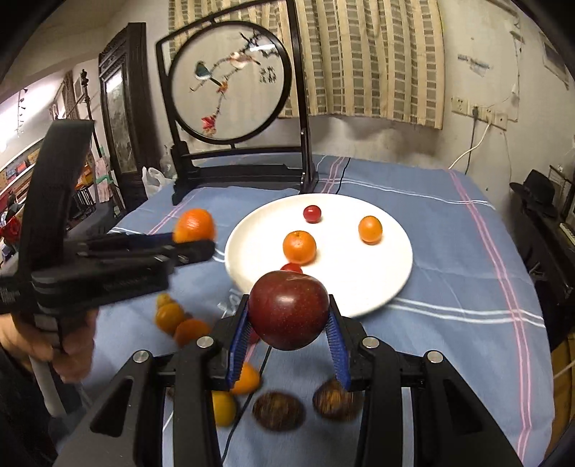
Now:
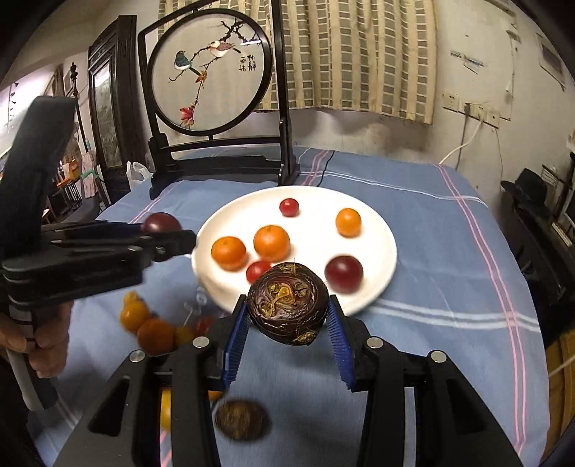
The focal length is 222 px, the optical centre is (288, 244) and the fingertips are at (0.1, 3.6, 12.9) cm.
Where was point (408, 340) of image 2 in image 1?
[423, 332]
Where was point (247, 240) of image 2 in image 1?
[275, 244]
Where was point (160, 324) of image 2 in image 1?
[198, 324]
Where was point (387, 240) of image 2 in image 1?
[405, 244]
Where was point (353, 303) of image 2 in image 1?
[374, 301]
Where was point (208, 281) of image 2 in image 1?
[242, 283]
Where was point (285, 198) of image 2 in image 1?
[308, 205]
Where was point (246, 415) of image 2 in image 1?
[285, 406]
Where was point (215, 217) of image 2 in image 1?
[243, 223]
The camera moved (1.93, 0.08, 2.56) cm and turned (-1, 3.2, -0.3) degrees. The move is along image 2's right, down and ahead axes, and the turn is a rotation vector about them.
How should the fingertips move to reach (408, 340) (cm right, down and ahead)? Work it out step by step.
Match in image 1: (423, 332)
Lens distortion: too large to triangulate
Estimated depth: about 18.6 cm
Right of the camera: about 12.1 cm
Down from the camera: about 9.7 cm
From the fingertips = (right, down, depth) - fingertips = (12.1, 9.7, 18.6) - (0.1, 3.6, 12.9) = (12.0, 6.1, 5.7) cm
Between the fingers? no
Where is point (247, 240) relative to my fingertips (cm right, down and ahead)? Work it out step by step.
Match in image 1: (275, 244)
Lens distortion: small
Corrected for the turn = (275, 244) rotated by (1, -3.2, 0.3) degrees = (263, 240)
Disparity in x = 263 - 247 = 16 px
Pixels from centre = 263 - 288 = -25 px
Depth = (focal length * move right - pixels from centre * move ahead) / disparity = (222 * 1.93 - (-25) * 2.56) / 16 = (428.46 - (-64)) / 16 = 492.46 / 16 = 30.8 cm
Right of the camera: about -5.9 cm
Down from the camera: about -0.6 cm
From the fingertips = (right, down, depth) - fingertips = (-5.9, -0.6, 30.8) - (0.1, 3.6, 12.9) = (-6.0, -4.2, 17.9) cm
Between the fingers? no
